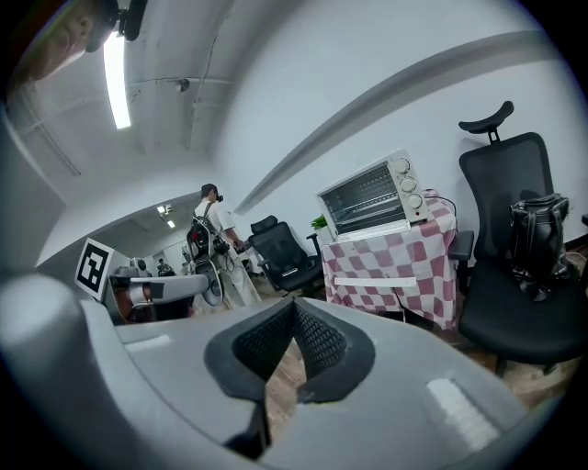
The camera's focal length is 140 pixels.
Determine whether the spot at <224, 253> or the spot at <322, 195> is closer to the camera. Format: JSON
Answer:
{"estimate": "spot at <322, 195>"}
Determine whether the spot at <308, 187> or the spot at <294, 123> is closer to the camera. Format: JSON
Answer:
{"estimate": "spot at <294, 123>"}
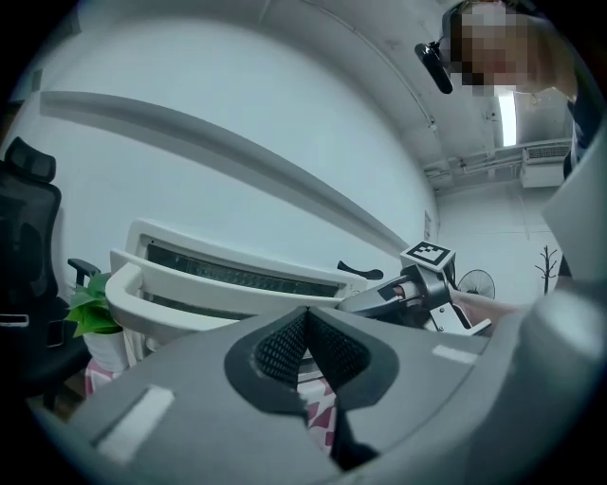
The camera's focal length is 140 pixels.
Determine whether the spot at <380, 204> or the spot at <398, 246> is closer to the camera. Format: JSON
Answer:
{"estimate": "spot at <380, 204>"}
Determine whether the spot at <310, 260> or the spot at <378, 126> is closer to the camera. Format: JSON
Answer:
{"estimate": "spot at <310, 260>"}
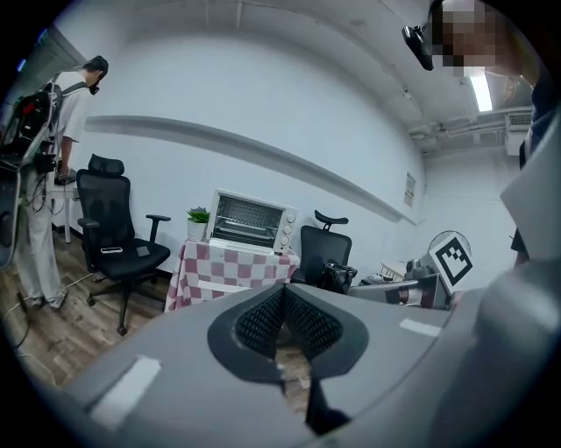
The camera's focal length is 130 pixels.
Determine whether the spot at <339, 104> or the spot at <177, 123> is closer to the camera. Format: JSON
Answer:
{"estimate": "spot at <177, 123>"}
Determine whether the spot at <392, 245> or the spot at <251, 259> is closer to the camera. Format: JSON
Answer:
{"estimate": "spot at <251, 259>"}
